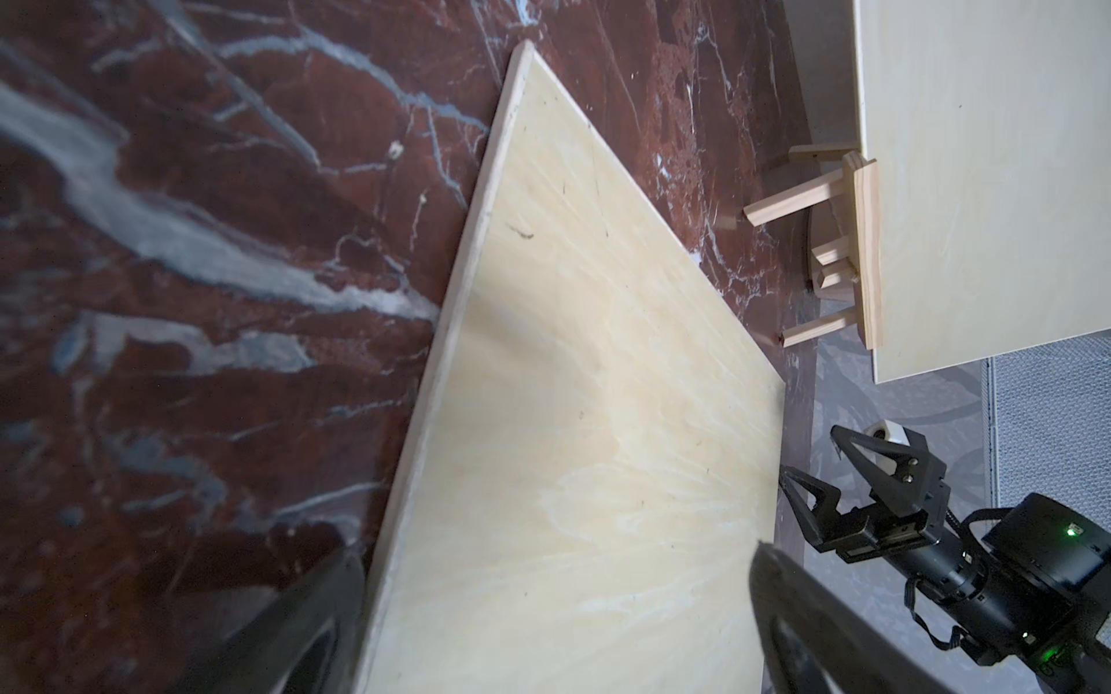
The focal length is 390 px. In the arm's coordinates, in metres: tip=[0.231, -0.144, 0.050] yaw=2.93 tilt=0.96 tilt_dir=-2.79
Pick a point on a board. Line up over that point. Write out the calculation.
Board: at (580, 512)
Spot straight below the gripper: (464, 523)
Gap right in the picture ~ 0.057 m
Gap up in the picture ~ -0.015 m (measured parallel to the ground, though from here the point appears above the landing spot)
Picture right, in the arm's axes = (cos(yaw), sin(yaw)) = (cos(2.93), sin(2.93)) = (-0.978, 0.210)
Picture up, in the arm's axes = (-sin(yaw), cos(yaw)) = (-0.210, -0.978)
Move = gap right * picture right + gap up * picture up = 0.057 * (-0.978, 0.210) + (-0.015) * (-0.210, -0.978) = (-0.053, 0.027) m
Goal = tip + move = (0.231, -0.144) + (-0.053, 0.027) = (0.178, -0.117) m
Distance to move = sqrt((-0.053)**2 + 0.027**2) = 0.059 m
Lined up before the move (within 0.02 m)? 0.059 >= 0.02, so no
